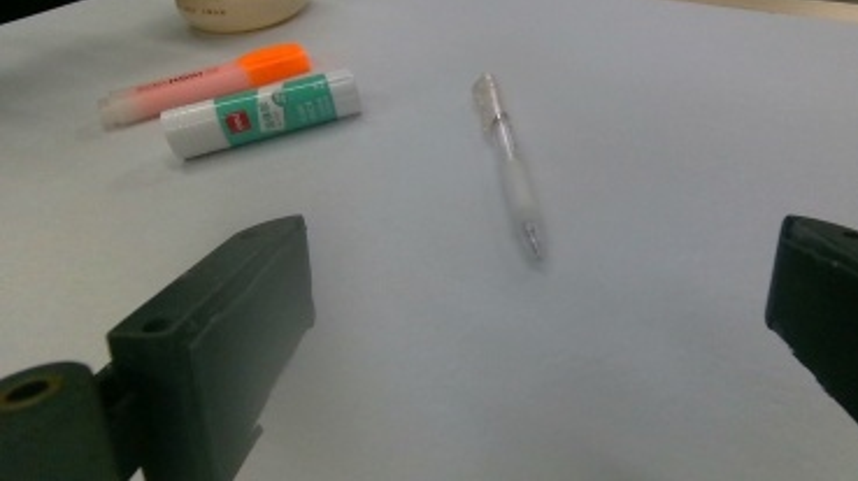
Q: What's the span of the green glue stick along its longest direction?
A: approximately 9.3 centimetres
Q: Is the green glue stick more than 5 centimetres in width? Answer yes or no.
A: no
